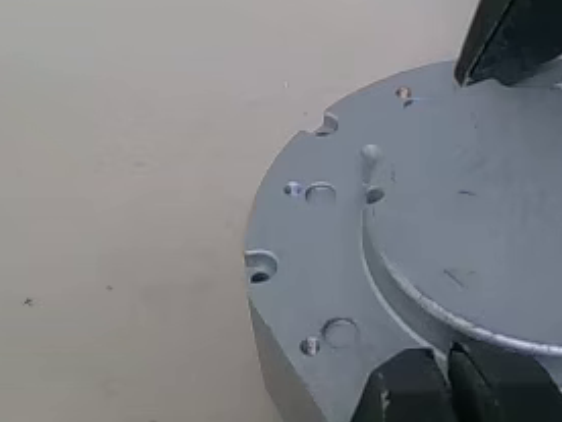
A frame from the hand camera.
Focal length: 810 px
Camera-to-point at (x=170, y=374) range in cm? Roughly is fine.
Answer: 14 centimeters
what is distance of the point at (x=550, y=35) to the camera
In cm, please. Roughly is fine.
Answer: 14 centimeters
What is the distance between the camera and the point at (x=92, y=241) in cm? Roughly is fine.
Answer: 16 centimeters
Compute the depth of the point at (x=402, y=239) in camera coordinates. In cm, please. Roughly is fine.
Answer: 11 centimeters
